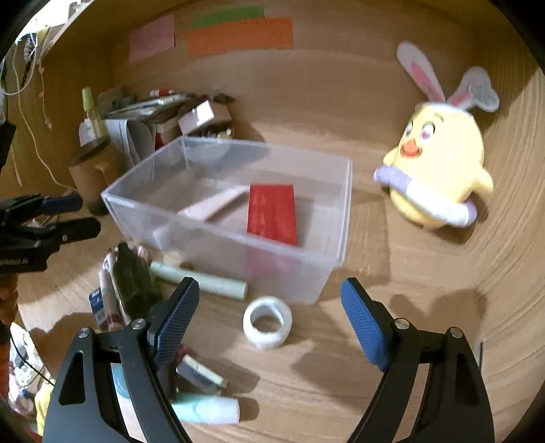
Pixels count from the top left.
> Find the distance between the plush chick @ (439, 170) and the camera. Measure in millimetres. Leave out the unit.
176
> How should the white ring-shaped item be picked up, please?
Grip it gently by its outer sides.
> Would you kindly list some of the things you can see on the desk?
A bin, a plush toy, a white ring, pens and a mug.
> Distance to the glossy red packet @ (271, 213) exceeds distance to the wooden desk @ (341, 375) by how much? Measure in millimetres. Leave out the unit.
109
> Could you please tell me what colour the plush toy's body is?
The plush toy's body is yellow.
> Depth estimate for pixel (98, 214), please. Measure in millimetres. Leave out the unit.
275
